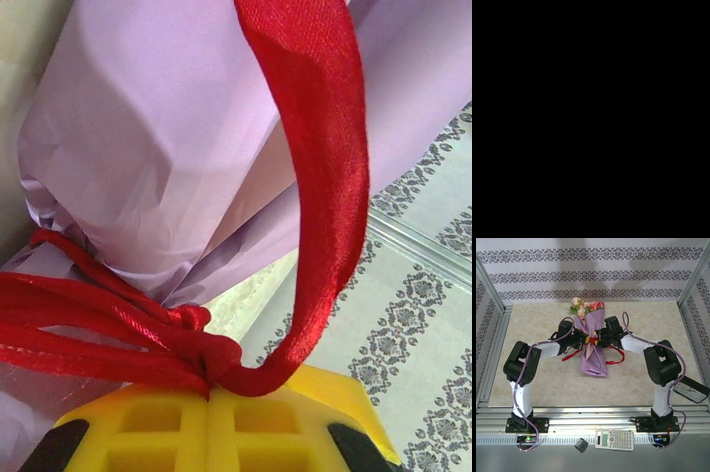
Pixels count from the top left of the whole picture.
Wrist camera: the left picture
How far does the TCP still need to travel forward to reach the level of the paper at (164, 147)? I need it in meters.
0.006 m

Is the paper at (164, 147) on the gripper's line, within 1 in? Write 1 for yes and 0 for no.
0

